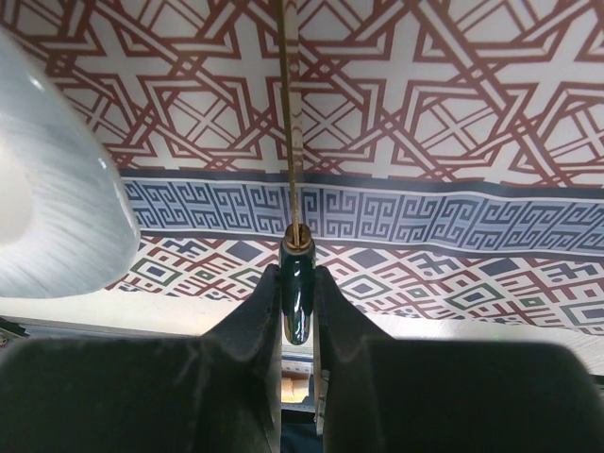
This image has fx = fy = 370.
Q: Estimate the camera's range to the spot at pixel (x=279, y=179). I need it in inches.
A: 5.4 in
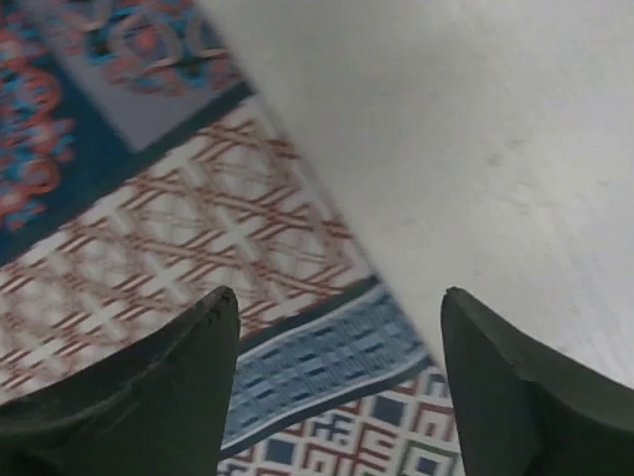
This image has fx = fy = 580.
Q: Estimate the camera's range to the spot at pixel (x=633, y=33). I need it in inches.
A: 7.5 in
